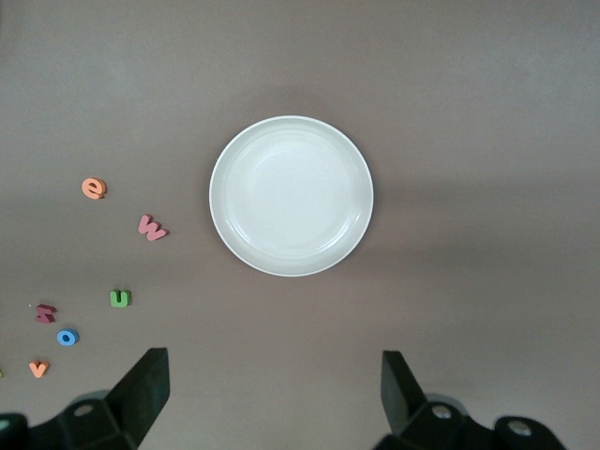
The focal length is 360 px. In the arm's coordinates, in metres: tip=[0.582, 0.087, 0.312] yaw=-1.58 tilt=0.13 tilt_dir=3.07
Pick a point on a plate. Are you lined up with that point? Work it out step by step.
Plate: pixel (291, 194)
Where the gripper would land: (293, 214)
Offset right in the image ≈ -0.002 m
Offset up in the image ≈ 0.026 m
Image right, in the arm's axes = (cos(yaw), sin(yaw)) = (cos(-1.58), sin(-1.58)) = (-0.009, -1.000)
Image up, in the arm's axes = (-sin(yaw), cos(yaw)) = (1.000, -0.009)
Move = offset right * image right + offset up * image up = -0.002 * (-0.009, -1.000) + 0.026 * (1.000, -0.009) = (0.026, 0.002) m
Target = tip + move = (0.582, 0.087) + (0.026, 0.002) = (0.608, 0.089) m
Length of the move = sqrt(0.026^2 + 0.002^2) = 0.026 m
Lined up (within 0.02 m)? 0.026 >= 0.02, so no
